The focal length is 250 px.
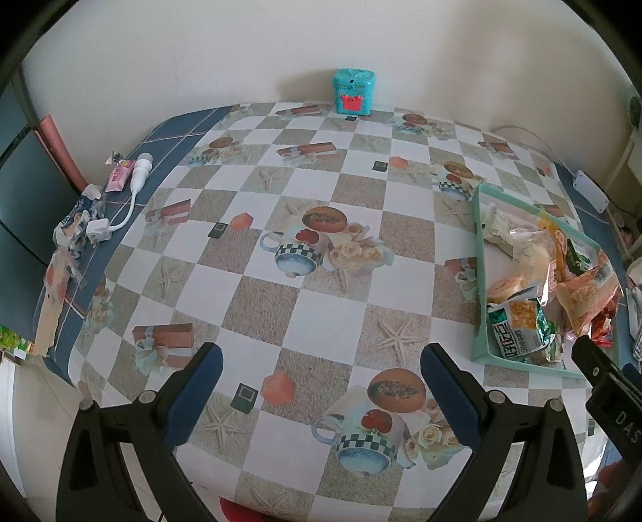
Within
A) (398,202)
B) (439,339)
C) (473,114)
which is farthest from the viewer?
(473,114)

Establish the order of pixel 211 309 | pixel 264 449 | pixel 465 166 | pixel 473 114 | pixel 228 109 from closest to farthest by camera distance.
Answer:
1. pixel 264 449
2. pixel 211 309
3. pixel 465 166
4. pixel 473 114
5. pixel 228 109

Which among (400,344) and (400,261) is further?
(400,261)

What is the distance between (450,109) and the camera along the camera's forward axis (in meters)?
0.394

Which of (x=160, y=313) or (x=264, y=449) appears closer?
(x=264, y=449)

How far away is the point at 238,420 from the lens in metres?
0.184

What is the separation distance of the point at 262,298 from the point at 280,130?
13.20 inches

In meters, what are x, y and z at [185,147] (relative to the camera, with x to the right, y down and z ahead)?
(-0.286, -0.272, 0.415)

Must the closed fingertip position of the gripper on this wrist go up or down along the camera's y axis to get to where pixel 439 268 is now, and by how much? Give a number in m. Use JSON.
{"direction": "up", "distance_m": 0.044}

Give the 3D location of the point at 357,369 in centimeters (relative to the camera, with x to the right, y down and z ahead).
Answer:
(3.3, 8.2, 20.4)

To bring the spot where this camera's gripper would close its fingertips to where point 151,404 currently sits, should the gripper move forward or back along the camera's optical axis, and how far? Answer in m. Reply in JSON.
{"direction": "back", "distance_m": 0.072}

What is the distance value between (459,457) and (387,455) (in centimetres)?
7.1

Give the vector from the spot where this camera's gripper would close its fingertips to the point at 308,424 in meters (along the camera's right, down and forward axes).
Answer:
(-0.010, 0.089, 0.051)

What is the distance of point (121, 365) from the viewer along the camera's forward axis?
0.209 m

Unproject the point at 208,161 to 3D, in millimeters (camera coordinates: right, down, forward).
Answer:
(-198, -204, 373)

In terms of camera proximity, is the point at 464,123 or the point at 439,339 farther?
the point at 464,123

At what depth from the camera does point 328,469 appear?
159 millimetres

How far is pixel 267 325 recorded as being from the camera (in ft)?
0.751

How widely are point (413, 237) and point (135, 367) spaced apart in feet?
1.165

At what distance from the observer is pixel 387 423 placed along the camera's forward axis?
0.178 metres

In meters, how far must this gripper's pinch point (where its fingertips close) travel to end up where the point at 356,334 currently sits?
0.097

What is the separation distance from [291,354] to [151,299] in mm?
188

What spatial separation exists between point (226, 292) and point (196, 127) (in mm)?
482

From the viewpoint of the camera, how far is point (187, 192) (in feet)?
1.100

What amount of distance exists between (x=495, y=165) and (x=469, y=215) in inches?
7.18

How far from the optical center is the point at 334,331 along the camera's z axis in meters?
0.222

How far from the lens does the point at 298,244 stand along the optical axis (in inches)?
10.65
